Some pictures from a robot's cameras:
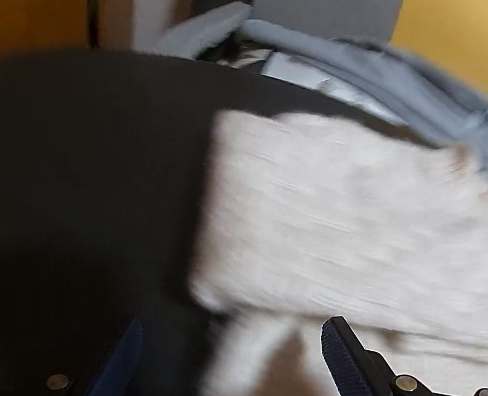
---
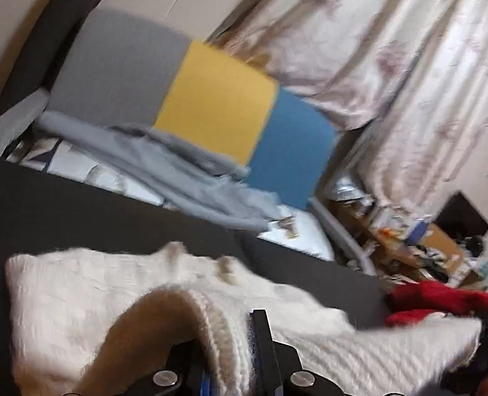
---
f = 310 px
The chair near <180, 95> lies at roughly 1.026 m from the camera.
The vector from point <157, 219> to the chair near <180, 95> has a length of 0.632 m.
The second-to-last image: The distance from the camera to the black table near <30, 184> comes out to 0.195 m.
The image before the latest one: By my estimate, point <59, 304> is 0.141 m from the camera.
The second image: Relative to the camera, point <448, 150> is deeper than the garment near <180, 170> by 0.842 m.
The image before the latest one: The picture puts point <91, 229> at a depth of 0.178 m.
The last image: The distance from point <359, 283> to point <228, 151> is 0.657 m.
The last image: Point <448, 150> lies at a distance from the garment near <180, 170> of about 1.827 m.
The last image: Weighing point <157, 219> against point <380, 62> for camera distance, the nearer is point <157, 219>.
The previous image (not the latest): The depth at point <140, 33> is 1.156 m.
